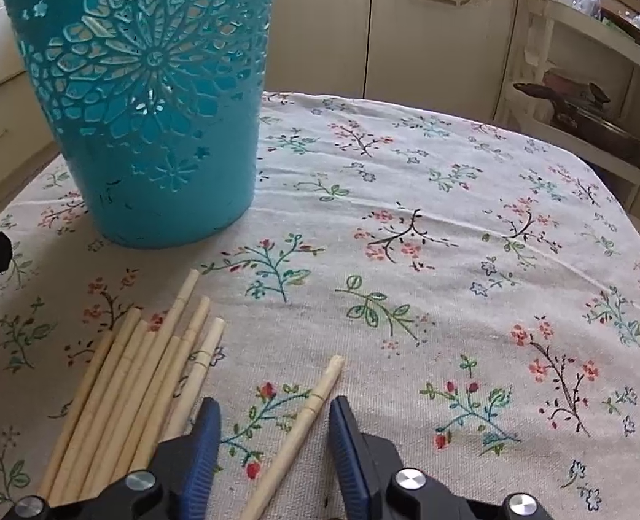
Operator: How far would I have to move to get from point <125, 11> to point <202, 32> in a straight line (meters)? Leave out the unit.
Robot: 0.031
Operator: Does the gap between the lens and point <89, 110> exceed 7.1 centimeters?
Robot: Yep.
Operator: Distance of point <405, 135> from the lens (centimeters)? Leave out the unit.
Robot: 29.8
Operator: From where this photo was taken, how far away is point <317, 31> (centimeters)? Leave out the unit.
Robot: 90.5
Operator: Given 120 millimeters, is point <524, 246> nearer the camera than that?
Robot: Nope.
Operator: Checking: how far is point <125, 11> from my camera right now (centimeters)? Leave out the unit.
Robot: 9.7
